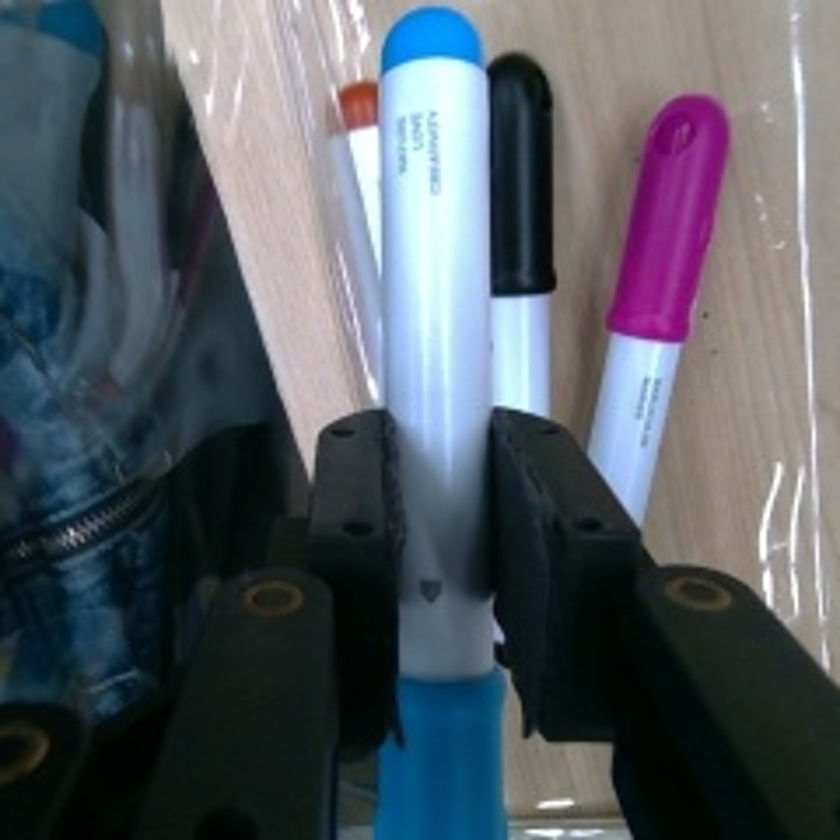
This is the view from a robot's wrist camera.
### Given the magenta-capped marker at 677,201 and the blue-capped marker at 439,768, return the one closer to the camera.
The blue-capped marker.

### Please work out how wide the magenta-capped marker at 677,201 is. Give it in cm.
Roughly 1.5 centimetres.

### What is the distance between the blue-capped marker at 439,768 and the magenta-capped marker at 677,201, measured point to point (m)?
Roughly 0.111 metres.

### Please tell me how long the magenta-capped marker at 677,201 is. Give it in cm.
Roughly 4.7 centimetres.

